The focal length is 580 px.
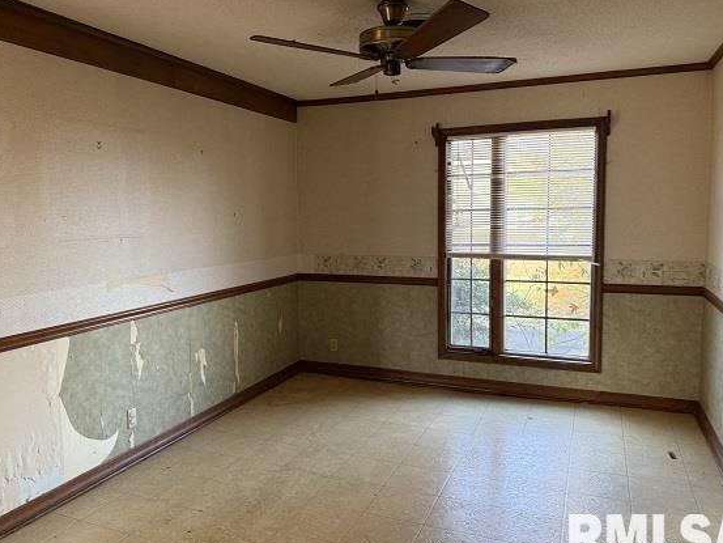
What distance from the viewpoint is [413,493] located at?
3.09 metres

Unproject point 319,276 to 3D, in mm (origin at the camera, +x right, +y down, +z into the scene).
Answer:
(-381, 47, 5271)

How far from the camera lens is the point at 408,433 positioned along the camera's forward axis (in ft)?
12.8

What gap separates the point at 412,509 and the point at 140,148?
8.40 ft

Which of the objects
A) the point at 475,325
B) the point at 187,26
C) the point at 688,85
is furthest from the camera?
the point at 475,325

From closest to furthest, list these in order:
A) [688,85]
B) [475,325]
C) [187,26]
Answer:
1. [187,26]
2. [688,85]
3. [475,325]

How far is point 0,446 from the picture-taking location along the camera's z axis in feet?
8.79

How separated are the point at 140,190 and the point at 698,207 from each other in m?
3.76

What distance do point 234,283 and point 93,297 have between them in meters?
1.35

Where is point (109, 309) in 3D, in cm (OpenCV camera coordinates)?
(-143, 22, 327)

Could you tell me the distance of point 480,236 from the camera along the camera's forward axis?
15.4 ft

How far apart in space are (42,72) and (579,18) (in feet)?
9.03

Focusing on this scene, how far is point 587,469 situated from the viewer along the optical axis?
11.1 ft

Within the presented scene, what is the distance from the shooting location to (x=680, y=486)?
3.17 m

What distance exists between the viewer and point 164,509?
2.93m

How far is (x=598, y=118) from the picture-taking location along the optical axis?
4268 mm

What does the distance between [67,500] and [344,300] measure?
2.76 metres

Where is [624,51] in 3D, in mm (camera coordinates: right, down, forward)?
(1656, -1386, 3688)

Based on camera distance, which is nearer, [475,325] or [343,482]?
[343,482]

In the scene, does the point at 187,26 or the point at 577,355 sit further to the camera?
the point at 577,355

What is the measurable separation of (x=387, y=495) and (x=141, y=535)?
1.22 metres

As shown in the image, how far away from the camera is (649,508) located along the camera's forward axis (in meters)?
2.95
